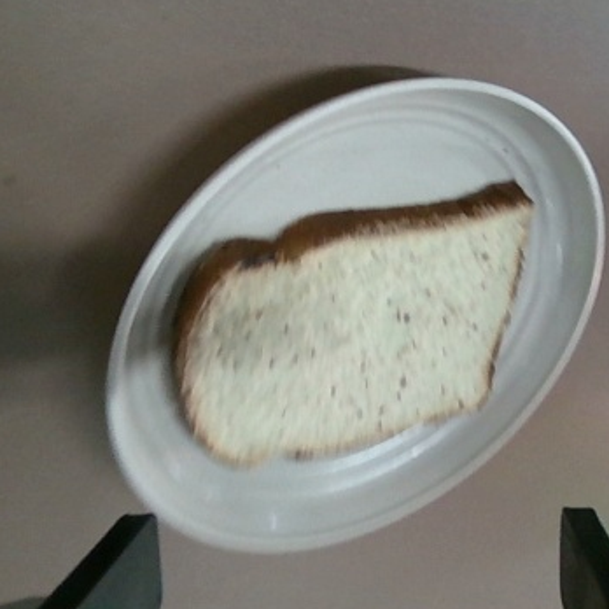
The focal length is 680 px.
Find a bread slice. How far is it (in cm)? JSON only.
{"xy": [350, 331], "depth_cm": 24.8}
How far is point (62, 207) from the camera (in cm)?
19.0
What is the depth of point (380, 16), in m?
0.211
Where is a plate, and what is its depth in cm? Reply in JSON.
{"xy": [412, 140], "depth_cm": 23.0}
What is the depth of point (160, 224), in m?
0.207
